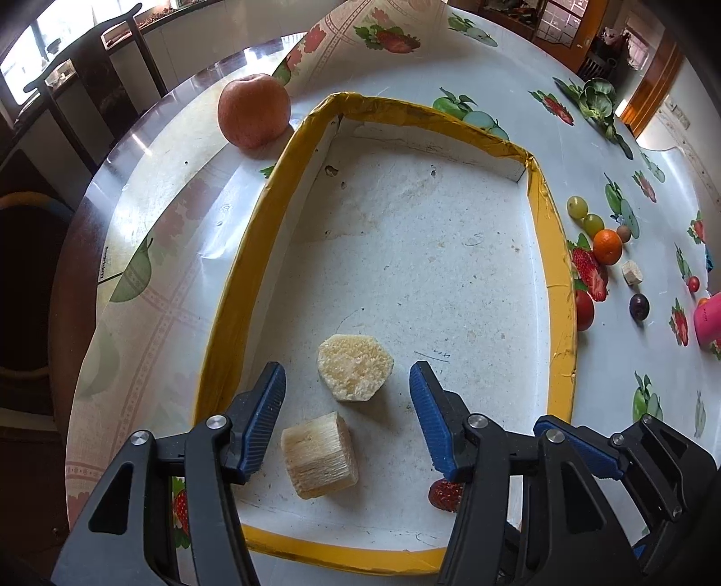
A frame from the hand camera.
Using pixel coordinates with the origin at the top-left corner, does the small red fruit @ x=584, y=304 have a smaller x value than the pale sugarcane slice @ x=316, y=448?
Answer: No
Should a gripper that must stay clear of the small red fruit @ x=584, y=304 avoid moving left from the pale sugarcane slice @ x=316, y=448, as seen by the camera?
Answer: No
